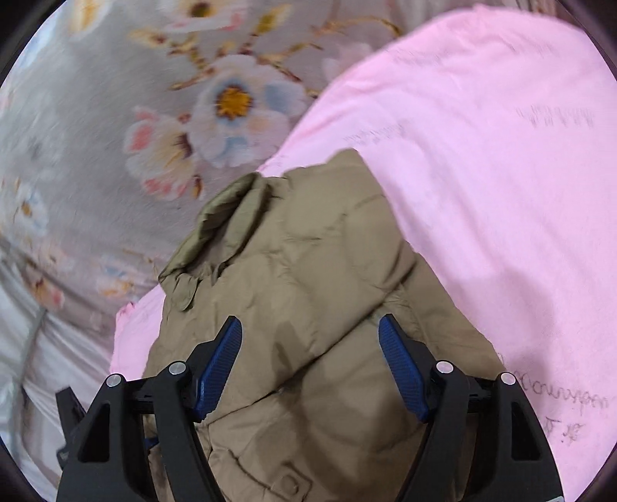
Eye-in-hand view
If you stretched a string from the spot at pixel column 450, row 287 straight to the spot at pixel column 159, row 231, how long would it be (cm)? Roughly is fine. 57 centimeters or so.
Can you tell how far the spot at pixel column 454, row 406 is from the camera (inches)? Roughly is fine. Roughly 2 inches from the viewpoint.
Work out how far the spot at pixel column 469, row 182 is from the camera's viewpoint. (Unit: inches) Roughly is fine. About 5 inches.
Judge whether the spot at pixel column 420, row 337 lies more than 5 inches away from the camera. no
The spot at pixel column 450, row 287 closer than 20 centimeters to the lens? yes
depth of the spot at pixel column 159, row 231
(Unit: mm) Somewhere near 484 millimeters.
